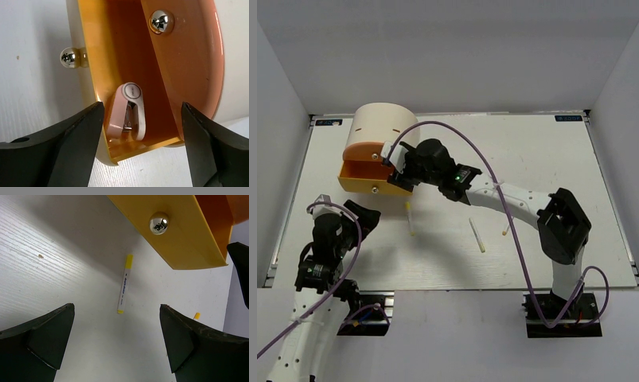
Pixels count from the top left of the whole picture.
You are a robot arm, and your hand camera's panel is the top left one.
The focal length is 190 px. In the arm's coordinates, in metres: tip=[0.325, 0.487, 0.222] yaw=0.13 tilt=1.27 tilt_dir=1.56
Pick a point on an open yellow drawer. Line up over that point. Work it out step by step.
Open yellow drawer: at (98, 64)
Where the gripper would land: (117, 120)
Error right in the image ≈ -0.023 m
Error up in the image ≈ 0.076 m
Image right, in the arm's axes = (cos(yaw), sin(yaw)) = (cos(0.13), sin(0.13)) = (0.992, 0.130)
Image up, in the arm's axes = (-sin(yaw), cos(yaw)) = (-0.130, 0.992)
Move = error right * image right + error up * image up = -0.023 * (0.992, 0.130) + 0.076 * (-0.130, 0.992) = (-0.033, 0.072) m
Target = tip + move = (0.325, 0.487) + (-0.033, 0.072) = (0.292, 0.559) m
Length of the move = sqrt((-0.033)^2 + 0.072^2) = 0.079 m
Lined up already (within 0.02 m)? 0.079 >= 0.02, so no
